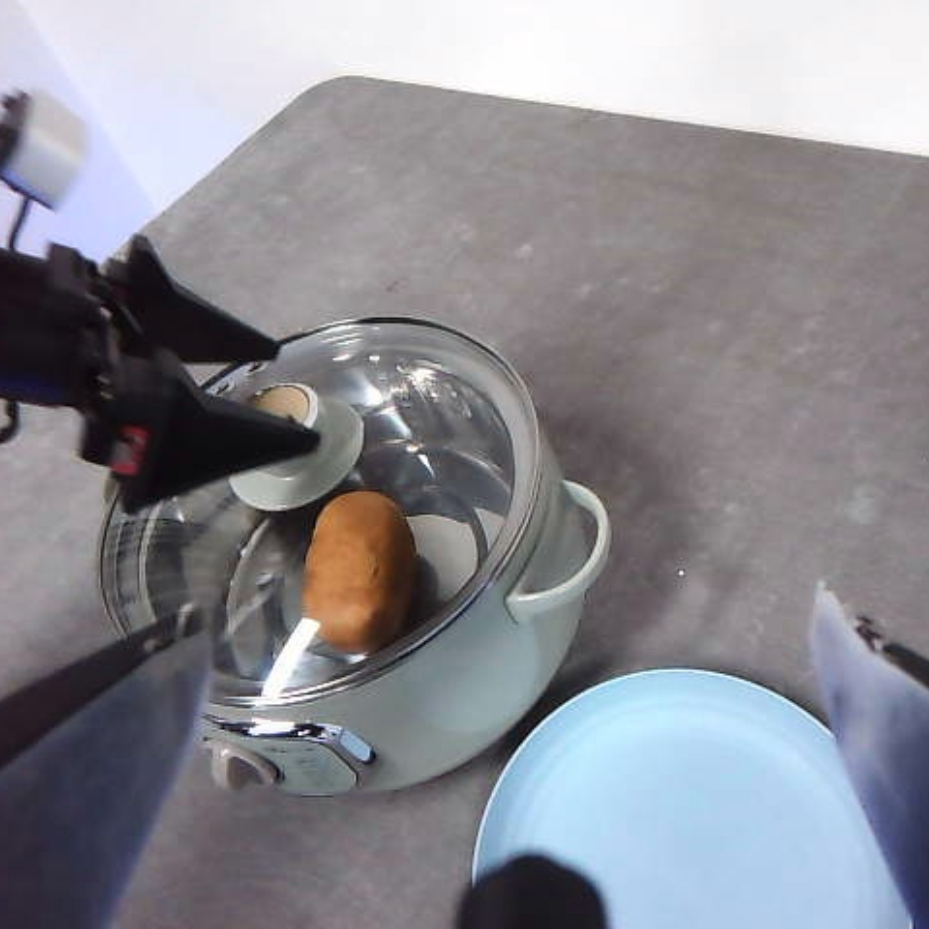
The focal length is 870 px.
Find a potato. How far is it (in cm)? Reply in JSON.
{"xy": [362, 566], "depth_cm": 46.4}
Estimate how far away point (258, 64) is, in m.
1.125
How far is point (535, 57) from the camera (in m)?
0.869
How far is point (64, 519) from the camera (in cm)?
67.6
